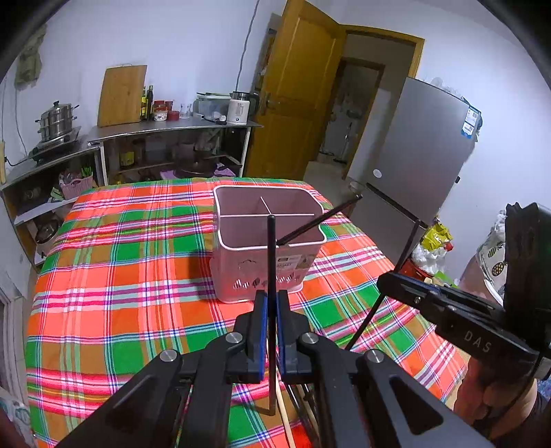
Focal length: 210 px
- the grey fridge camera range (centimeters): 89.7
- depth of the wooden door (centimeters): 156.7
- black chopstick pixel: [271, 262]
